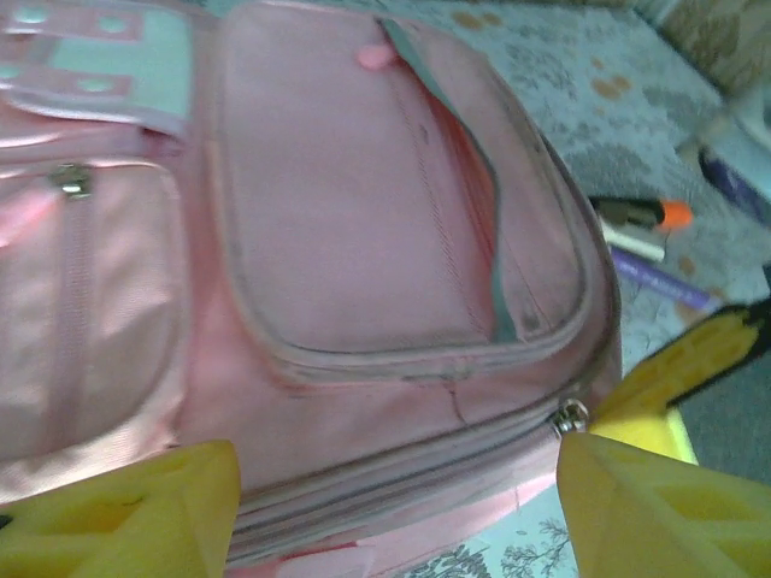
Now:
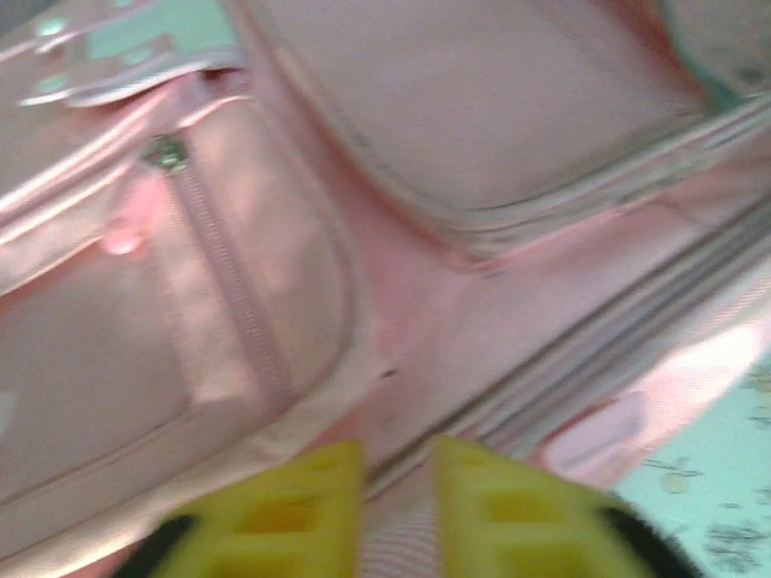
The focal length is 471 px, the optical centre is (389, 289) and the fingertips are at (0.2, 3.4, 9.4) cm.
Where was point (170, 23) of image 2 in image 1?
[140, 69]
